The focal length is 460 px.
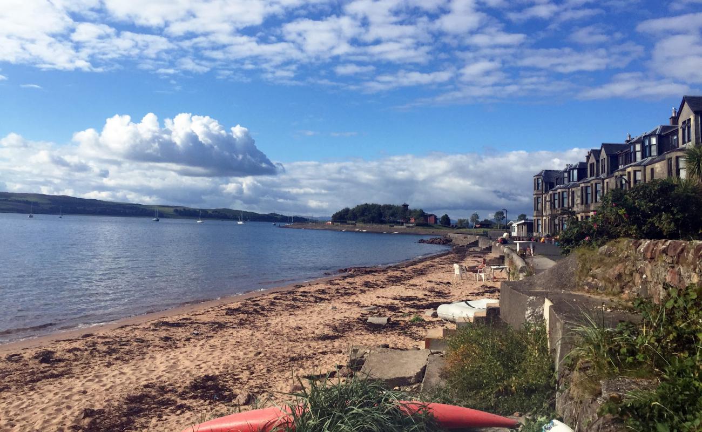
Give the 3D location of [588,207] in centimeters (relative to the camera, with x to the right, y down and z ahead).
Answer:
(1972, -69, 3850)

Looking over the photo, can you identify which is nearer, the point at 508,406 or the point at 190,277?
the point at 508,406

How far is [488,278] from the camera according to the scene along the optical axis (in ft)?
71.7

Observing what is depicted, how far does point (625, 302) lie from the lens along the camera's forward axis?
217 inches

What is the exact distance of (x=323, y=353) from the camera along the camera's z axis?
9.59 meters

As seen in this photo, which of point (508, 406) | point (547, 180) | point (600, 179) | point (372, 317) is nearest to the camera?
point (508, 406)

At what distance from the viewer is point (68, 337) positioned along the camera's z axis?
12.7 m

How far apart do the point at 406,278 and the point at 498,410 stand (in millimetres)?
20682

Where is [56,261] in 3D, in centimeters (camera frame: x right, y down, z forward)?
(-2192, 336, 3462)

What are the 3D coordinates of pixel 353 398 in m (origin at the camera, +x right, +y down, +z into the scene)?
(0.02, 1.24, 3.17)

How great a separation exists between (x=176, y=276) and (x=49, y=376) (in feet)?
62.4

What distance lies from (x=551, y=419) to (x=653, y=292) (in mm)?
2678

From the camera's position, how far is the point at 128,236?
7631 centimetres

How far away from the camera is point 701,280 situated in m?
4.33

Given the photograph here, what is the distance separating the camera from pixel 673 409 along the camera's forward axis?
269 cm

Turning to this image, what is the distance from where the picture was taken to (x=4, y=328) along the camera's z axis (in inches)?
560

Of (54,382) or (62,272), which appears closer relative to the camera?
(54,382)

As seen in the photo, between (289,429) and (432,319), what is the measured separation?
9756 millimetres

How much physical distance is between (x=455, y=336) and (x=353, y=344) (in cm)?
437

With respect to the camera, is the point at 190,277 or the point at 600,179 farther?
the point at 600,179

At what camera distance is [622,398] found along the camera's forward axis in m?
3.00

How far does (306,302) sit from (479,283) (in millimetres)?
8210

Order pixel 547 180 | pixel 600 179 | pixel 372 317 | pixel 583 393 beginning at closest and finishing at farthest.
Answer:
pixel 583 393 < pixel 372 317 < pixel 600 179 < pixel 547 180
